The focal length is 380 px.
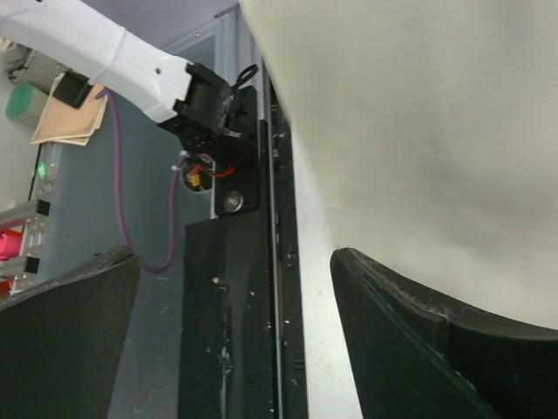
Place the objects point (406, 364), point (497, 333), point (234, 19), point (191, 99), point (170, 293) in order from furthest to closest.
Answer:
point (234, 19) > point (170, 293) > point (191, 99) > point (406, 364) > point (497, 333)

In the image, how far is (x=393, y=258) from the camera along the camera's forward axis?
0.407 meters

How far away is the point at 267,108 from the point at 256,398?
38.2 cm

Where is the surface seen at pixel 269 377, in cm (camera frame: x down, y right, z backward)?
(18.7, -1.1, -42.1)

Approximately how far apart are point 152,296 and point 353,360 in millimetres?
464

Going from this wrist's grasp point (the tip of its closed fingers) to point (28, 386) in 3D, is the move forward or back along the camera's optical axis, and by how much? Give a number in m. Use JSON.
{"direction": "back", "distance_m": 0.079}

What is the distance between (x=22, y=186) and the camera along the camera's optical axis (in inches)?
89.24

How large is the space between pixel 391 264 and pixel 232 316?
0.198 metres

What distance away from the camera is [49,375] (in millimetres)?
78

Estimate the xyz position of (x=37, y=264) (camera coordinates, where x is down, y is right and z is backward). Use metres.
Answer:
(0.109, -0.475, -0.696)

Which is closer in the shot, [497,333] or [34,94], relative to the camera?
[497,333]

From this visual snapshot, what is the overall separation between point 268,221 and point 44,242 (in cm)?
51.2

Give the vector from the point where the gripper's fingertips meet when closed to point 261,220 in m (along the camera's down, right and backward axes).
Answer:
(-0.004, -0.005, -0.342)

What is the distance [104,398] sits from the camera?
0.367 feet

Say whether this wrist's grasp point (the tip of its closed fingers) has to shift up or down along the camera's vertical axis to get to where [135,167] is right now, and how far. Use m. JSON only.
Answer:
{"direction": "up", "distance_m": 0.093}

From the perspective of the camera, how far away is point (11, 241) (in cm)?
77.6

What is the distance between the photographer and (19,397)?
0.067 metres

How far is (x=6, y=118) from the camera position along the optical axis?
2.254 m

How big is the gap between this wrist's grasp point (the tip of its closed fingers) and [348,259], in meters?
0.044

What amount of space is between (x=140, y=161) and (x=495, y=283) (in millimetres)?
547

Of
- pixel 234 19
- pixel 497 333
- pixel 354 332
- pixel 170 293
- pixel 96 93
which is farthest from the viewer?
pixel 96 93

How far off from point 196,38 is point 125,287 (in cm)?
65.4

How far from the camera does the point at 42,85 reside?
2.353m

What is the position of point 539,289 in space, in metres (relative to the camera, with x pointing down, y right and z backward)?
(0.068, 0.221, -0.344)

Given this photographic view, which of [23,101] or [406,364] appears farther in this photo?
[23,101]

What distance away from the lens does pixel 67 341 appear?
0.086 metres
